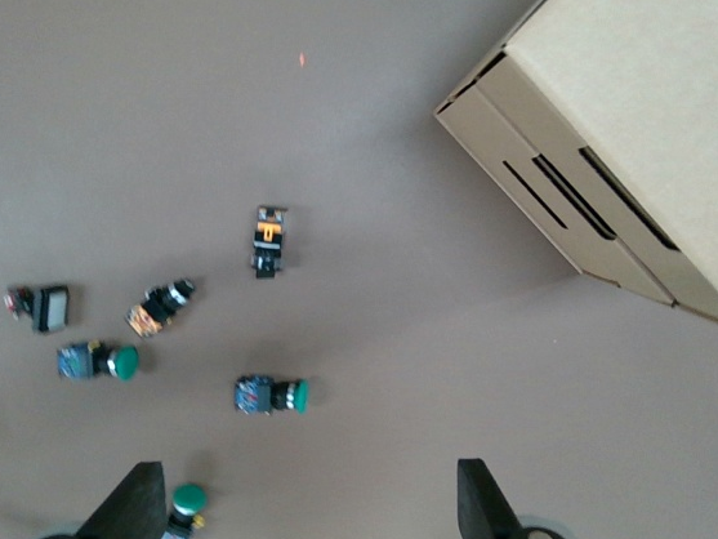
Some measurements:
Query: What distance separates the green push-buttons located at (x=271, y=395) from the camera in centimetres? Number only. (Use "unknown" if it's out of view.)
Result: 55
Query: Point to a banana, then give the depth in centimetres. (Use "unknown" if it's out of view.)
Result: unknown
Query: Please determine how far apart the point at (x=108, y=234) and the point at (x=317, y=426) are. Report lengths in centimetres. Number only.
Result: 32
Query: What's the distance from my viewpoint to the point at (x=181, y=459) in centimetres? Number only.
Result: 59
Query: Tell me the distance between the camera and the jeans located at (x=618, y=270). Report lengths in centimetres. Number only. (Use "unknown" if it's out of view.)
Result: unknown
